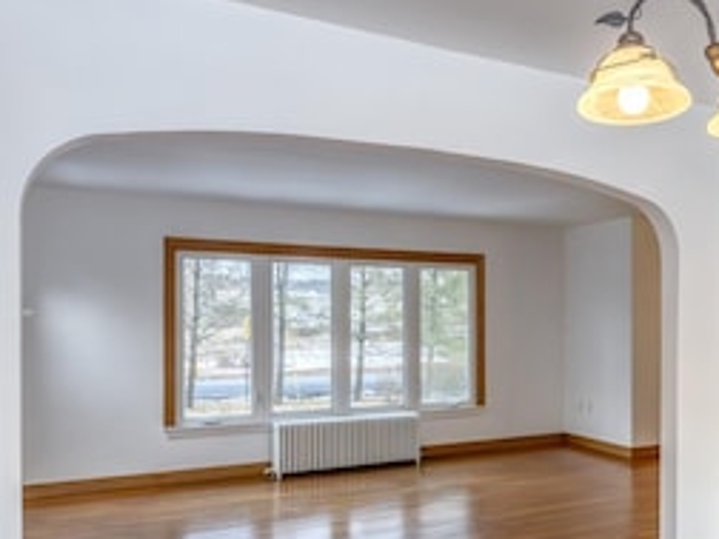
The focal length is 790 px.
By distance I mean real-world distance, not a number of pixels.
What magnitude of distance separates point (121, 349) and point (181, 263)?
0.82 meters

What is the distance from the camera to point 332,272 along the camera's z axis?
7577mm

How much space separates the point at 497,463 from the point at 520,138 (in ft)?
15.6

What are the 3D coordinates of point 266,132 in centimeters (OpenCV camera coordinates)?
(-26, -44, 281)

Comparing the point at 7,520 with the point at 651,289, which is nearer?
the point at 7,520

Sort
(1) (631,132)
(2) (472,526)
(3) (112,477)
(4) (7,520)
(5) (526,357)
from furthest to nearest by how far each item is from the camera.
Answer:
(5) (526,357), (3) (112,477), (2) (472,526), (1) (631,132), (4) (7,520)

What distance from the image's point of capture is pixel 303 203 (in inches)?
284

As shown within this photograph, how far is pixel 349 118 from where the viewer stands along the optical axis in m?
2.90

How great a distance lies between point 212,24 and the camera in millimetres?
2772

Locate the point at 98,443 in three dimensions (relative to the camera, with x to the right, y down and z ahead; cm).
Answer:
(-192, 139, 682)

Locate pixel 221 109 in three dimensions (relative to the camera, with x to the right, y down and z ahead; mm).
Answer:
(-394, -493, 2758)

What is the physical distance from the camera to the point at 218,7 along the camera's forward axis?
9.12 feet

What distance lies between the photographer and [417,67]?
3016 millimetres

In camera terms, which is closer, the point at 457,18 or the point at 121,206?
the point at 457,18

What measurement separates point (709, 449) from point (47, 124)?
2.85 metres

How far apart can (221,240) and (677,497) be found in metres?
4.79

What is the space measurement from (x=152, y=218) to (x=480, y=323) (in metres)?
3.03

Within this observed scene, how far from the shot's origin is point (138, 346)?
7.02 m

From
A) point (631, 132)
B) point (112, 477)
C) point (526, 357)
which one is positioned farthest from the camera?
point (526, 357)

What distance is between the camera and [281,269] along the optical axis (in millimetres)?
7421

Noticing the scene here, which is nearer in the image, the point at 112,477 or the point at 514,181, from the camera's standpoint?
the point at 514,181

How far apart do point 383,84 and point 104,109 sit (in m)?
0.90

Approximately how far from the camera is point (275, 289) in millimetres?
7404
